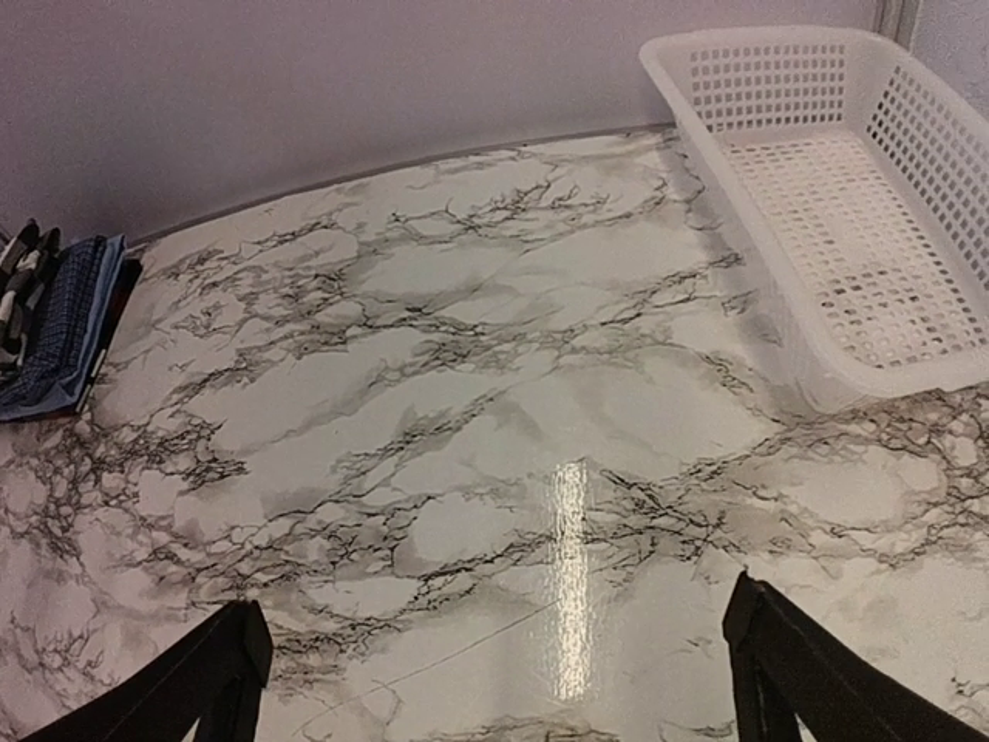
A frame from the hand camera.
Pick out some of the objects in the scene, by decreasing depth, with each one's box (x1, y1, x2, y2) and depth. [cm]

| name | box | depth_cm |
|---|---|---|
| dark blue folded cloth | [29, 235, 125, 414] | 44.5 |
| dark blue folded cloth | [0, 238, 105, 420] | 44.5 |
| white plastic basket | [640, 26, 989, 411] | 37.7 |

